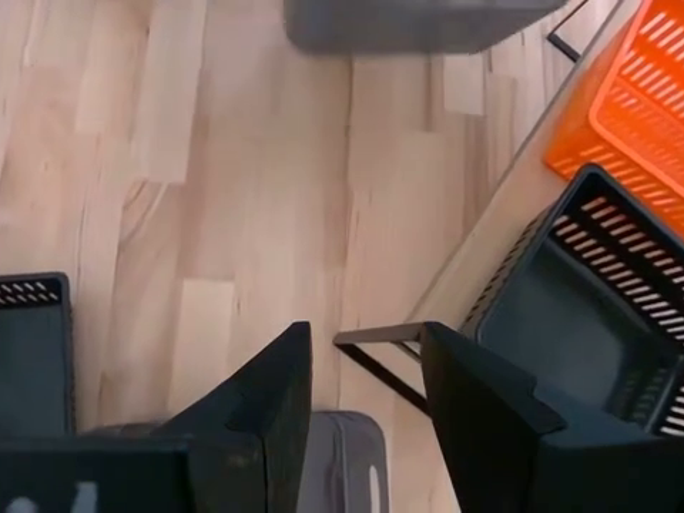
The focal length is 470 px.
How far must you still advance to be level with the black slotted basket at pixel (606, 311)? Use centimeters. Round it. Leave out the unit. 16
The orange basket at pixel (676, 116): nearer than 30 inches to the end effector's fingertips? yes
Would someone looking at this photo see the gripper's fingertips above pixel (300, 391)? yes
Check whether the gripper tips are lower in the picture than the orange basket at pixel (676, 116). yes
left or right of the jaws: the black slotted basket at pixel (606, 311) right
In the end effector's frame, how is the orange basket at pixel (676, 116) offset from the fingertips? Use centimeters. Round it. 23 right, 4 up, 23 forward
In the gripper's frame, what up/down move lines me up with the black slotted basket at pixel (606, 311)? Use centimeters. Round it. 8 down
